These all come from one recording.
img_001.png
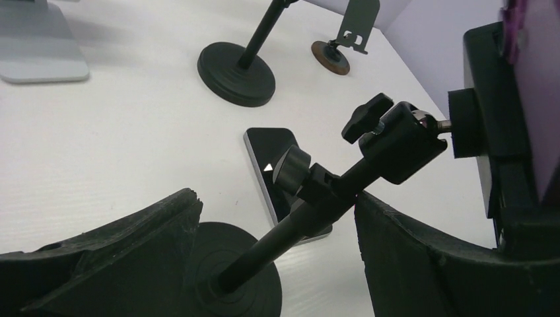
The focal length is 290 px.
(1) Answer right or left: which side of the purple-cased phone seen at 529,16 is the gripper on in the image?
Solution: left
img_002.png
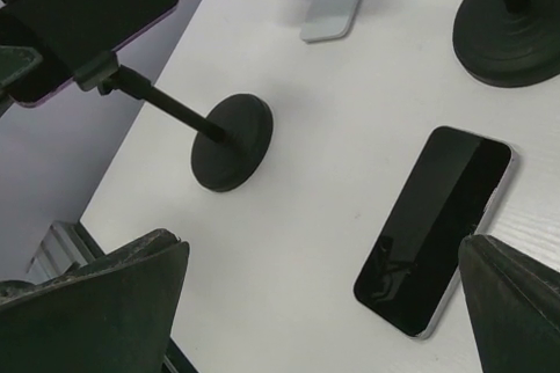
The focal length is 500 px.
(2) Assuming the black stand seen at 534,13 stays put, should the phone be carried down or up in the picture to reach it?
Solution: up
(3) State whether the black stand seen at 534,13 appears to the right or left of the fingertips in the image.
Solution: right
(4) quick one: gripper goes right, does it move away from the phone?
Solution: no
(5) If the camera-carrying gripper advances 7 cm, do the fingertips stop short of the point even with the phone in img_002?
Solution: yes
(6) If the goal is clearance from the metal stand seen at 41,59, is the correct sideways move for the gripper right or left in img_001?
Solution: right
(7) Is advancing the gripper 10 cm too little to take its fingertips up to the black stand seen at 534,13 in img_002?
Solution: yes
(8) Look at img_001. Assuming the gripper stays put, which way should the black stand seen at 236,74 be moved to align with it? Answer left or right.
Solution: right
